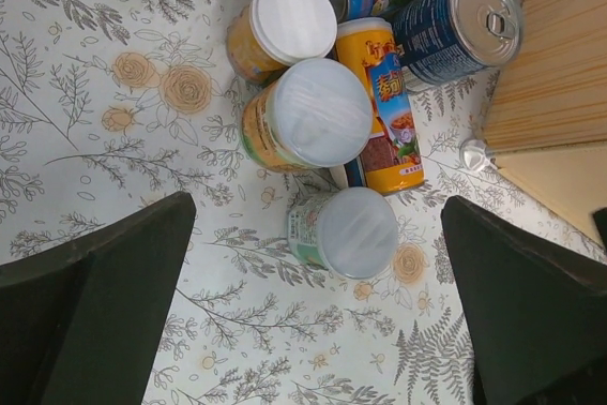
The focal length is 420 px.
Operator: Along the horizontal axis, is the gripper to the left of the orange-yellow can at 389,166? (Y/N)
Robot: Y.
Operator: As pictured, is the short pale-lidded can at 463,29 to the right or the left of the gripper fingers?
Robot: right
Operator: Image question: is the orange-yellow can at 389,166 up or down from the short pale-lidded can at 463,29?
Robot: down
